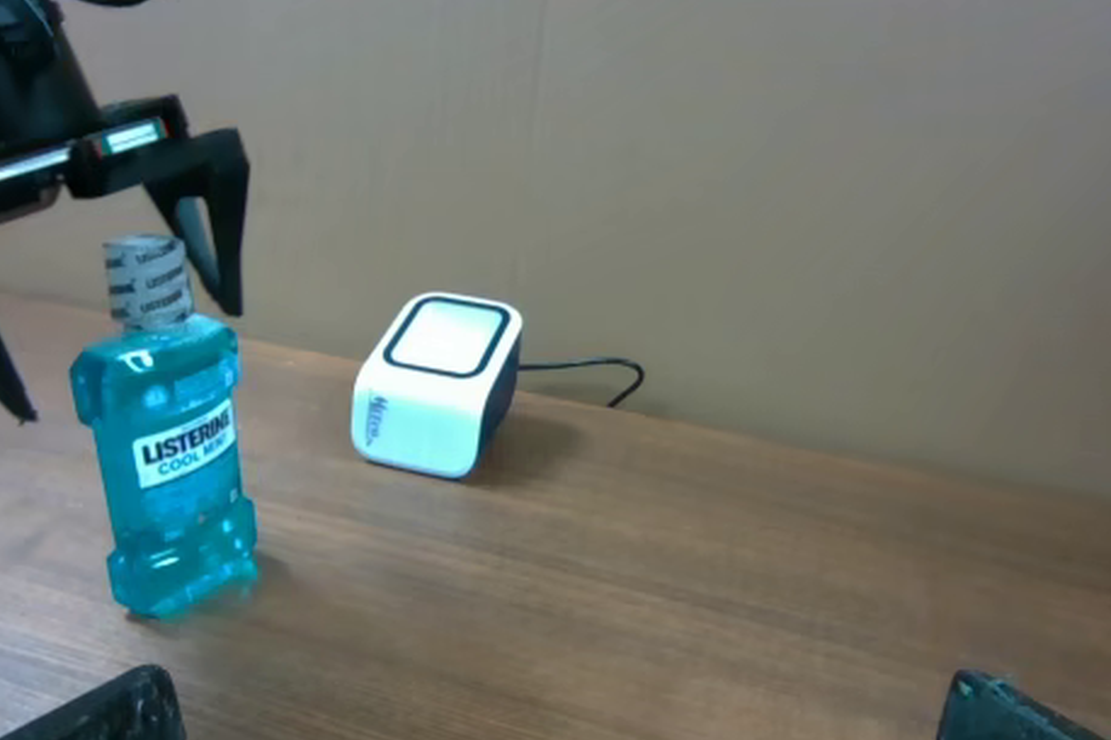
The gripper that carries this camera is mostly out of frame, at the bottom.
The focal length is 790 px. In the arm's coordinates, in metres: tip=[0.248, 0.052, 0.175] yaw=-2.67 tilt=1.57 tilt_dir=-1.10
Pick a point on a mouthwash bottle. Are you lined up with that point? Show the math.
Mouthwash bottle: at (171, 469)
Going straight down, the gripper lands: below the image
Gap right in the image ≈ -0.164 m
Gap up in the image ≈ 0.235 m
Image right, in the arm's axes = (cos(yaw), sin(yaw)) = (cos(-2.67), sin(-2.67)) = (-0.891, -0.454)
Image up, in the arm's axes = (-sin(yaw), cos(yaw)) = (0.454, -0.891)
Move = gap right · image right + gap up · image up = -0.164 · (-0.891, -0.454) + 0.235 · (0.454, -0.891) = (0.253, -0.135) m
Target = tip + move = (0.248, 0.052) + (0.253, -0.135) = (0.501, -0.083) m
Length of the move = √(0.253² + (-0.135)²) = 0.287 m
Lined up (within 0.02 m)? 0.287 ≥ 0.02, so no
